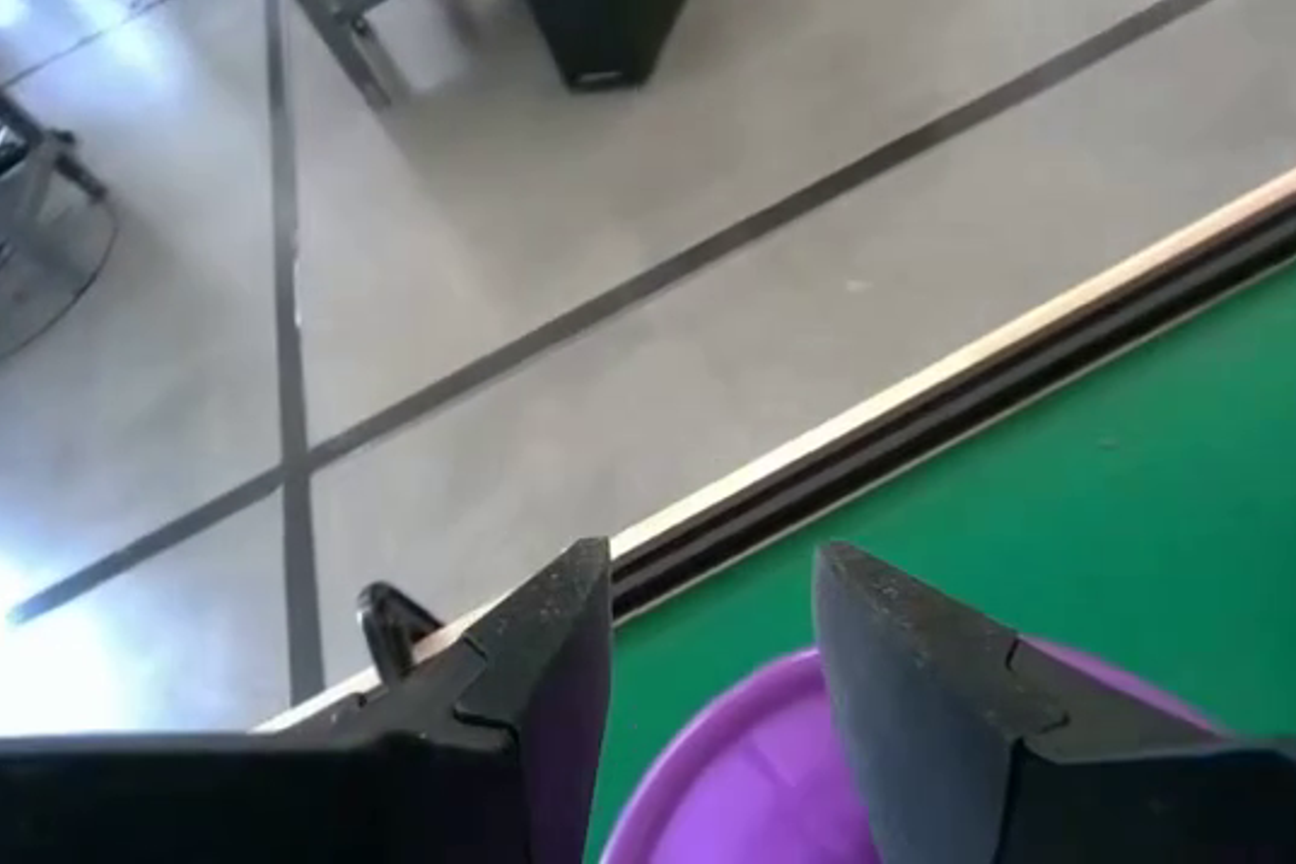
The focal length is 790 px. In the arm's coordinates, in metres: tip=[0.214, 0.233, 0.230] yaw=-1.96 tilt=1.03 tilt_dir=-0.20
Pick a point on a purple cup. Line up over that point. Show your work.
Purple cup: at (778, 773)
Where the gripper would land: (864, 858)
Gap right in the picture: about -0.015 m
Gap up in the picture: about 0.008 m
Picture right, in the arm's axes = (cos(yaw), sin(yaw)) = (cos(-1.96), sin(-1.96)) = (-0.379, -0.925)
Picture up, in the arm's axes = (-sin(yaw), cos(yaw)) = (0.925, -0.379)
Move = gap right * picture right + gap up * picture up = -0.015 * (-0.379, -0.925) + 0.008 * (0.925, -0.379) = (0.013, 0.011) m
Goal = tip + move = (0.214, 0.233) + (0.013, 0.011) = (0.227, 0.244) m
Distance to move = sqrt(0.013^2 + 0.011^2) = 0.017 m
Lined up to begin with (within 0.02 m)? 0.017 < 0.02, so yes
